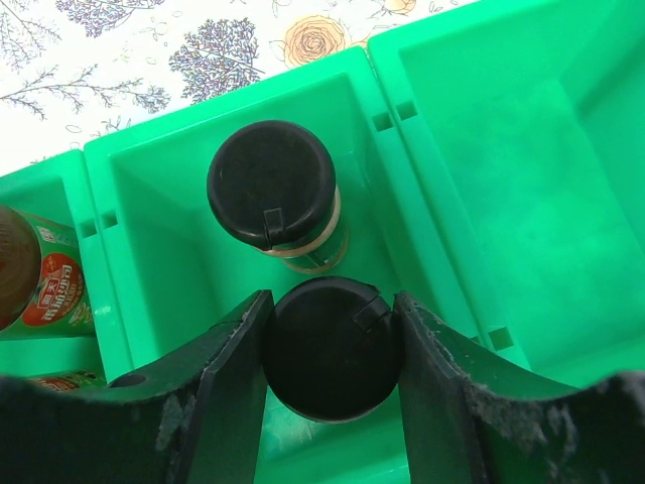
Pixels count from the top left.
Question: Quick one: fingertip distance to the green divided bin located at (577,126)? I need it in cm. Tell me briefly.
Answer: Looks like 17.9 centimeters.

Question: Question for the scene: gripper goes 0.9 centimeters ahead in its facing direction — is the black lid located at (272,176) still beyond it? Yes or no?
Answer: yes

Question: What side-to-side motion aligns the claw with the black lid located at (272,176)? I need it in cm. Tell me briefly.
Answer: Maybe 1.8 centimeters to the left.

